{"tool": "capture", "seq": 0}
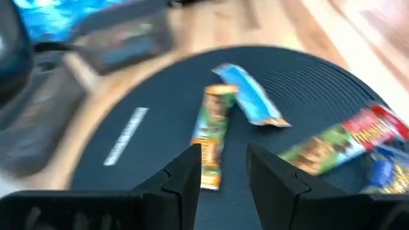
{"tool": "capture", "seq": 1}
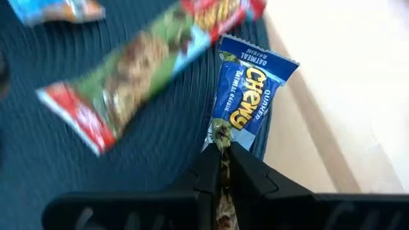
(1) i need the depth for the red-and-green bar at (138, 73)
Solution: about 11.6 centimeters
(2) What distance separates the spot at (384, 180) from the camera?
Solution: about 14.6 centimeters
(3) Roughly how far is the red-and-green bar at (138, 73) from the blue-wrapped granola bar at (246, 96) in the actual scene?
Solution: about 6.1 centimeters
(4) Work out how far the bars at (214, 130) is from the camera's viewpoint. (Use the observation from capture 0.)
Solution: about 23.4 centimeters
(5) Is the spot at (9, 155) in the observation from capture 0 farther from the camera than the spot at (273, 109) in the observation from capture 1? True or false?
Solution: true
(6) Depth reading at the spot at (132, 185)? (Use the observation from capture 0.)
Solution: about 23.8 centimeters
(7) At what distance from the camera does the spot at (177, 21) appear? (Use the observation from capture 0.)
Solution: about 49.9 centimeters
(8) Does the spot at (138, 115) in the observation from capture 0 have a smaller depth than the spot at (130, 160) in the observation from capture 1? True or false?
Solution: false
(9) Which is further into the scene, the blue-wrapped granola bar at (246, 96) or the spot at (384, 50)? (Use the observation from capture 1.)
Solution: the spot at (384, 50)
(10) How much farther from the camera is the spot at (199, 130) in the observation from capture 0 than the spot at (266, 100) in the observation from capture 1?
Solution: 12.4 centimeters
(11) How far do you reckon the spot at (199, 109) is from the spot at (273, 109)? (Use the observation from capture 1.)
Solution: about 5.3 centimeters
